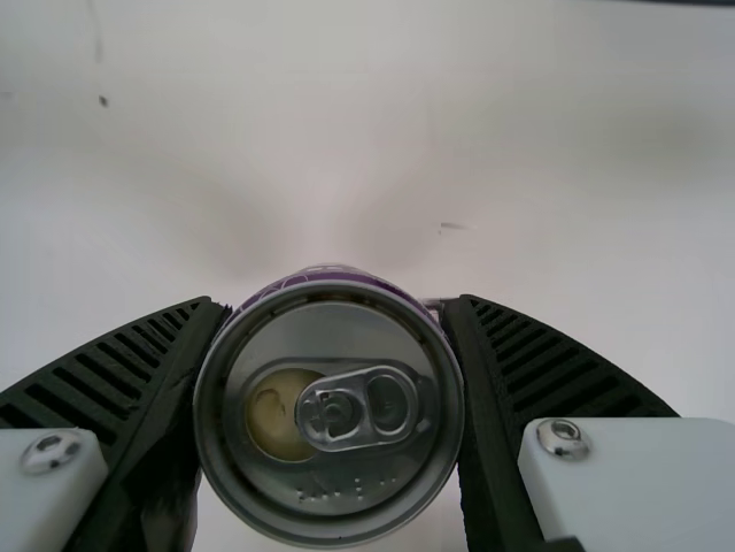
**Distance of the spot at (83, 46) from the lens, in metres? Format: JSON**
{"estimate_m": 0.302}

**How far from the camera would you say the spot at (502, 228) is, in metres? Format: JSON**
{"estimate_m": 0.353}

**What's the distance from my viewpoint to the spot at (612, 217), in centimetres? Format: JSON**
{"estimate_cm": 37.3}

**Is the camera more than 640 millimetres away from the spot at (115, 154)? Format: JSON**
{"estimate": false}

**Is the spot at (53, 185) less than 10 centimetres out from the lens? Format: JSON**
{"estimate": false}

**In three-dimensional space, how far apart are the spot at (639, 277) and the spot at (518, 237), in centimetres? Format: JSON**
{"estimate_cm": 11.5}

